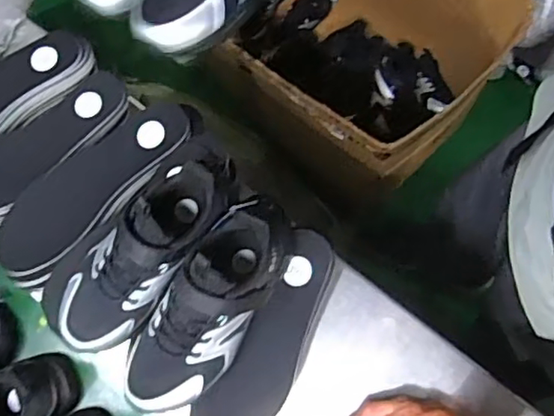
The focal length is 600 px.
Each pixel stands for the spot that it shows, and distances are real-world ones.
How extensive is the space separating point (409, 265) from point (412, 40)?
496 millimetres

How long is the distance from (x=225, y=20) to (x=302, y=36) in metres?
0.954

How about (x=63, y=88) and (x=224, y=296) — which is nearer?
(x=224, y=296)

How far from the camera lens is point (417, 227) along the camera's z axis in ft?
4.154

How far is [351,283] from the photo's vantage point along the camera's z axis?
2.045 feet

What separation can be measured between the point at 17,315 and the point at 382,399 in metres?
0.399

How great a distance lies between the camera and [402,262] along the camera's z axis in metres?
1.226

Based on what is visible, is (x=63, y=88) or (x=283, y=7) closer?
(x=63, y=88)

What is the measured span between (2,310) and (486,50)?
96.8 cm

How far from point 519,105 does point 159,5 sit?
3.448ft

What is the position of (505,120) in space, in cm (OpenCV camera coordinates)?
(49.9, -19.2, 130.7)

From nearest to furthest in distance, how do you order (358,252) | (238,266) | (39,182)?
(238,266) → (39,182) → (358,252)

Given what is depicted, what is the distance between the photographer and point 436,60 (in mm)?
1294

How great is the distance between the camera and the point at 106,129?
24.58 inches

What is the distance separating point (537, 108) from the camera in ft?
2.129

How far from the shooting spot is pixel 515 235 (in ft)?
1.889

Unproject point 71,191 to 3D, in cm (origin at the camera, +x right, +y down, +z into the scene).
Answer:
(-21.3, -1.8, 61.6)

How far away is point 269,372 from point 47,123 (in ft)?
1.141

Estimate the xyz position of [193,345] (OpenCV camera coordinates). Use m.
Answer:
(-0.072, 0.118, 0.517)

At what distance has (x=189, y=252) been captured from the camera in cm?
52.2

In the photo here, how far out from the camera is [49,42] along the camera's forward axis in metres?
0.652

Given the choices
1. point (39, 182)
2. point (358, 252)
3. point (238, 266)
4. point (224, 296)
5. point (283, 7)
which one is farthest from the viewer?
point (283, 7)

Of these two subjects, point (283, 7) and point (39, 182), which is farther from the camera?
point (283, 7)
